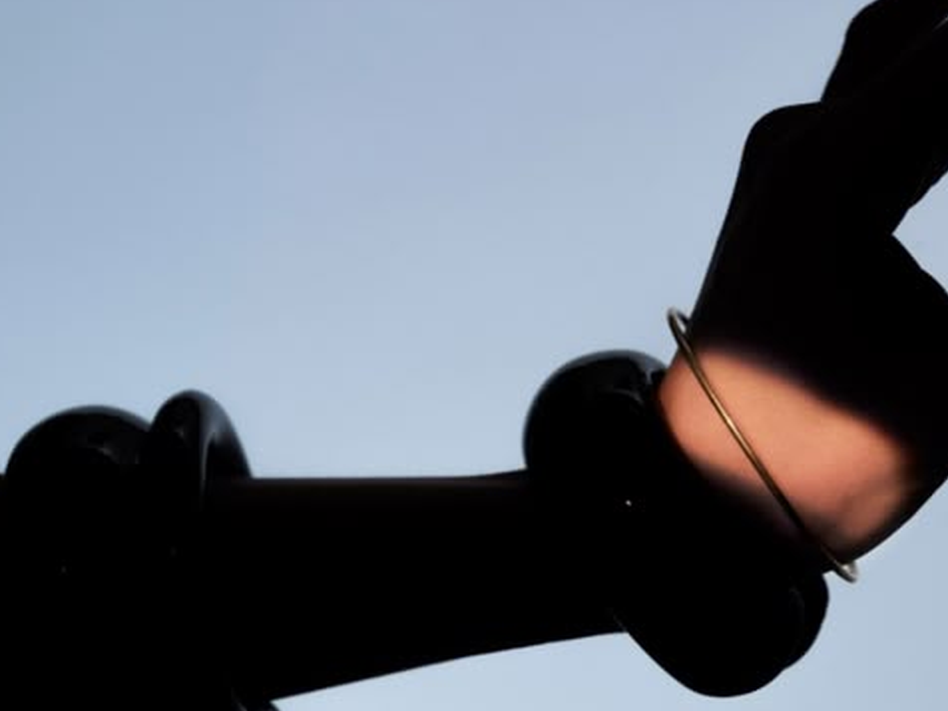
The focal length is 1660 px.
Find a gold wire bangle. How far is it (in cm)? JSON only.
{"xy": [745, 447], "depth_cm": 34.7}
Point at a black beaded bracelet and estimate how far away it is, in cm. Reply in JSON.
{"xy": [134, 596], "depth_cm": 33.9}
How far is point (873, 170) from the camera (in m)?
0.347
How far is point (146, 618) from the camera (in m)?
0.340
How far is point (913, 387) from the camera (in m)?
0.351
